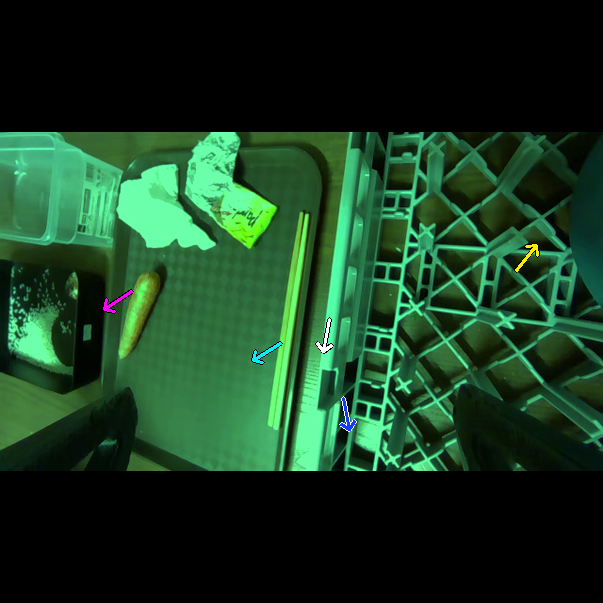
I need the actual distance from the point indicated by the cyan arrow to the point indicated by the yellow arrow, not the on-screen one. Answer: 11.5 inches
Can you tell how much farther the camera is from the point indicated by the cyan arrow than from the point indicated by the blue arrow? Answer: 2.1 inches
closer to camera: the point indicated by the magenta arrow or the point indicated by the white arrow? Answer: The point indicated by the white arrow
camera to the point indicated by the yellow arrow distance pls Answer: 9.6 inches
